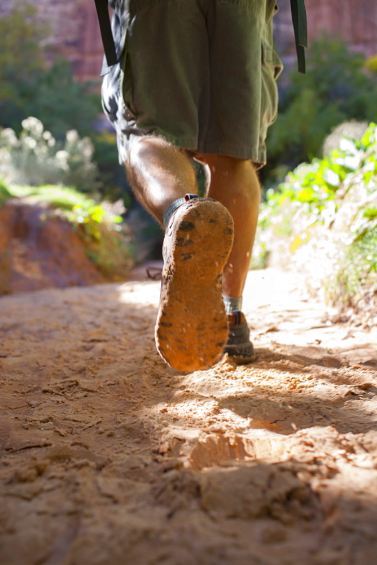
Q1. What does the hiking boot at [193, 285] measure across? Use mm. Roughly is fine. Digits only.
A1. 95

Q2. Give me the longest visible dimension of the cargo pocket at [268, 86]. Use mm. Roughly is fine. Digits only.
A2. 183

Q3. Guess the length of the hiking boot at [193, 285]. Use mm. Roughly is fine. Digits only.
A3. 278

Q4. Find the distance between the hiking boot at [193, 285] and the camera. Use mm. Roughly is fine. Digits only.
A4. 893

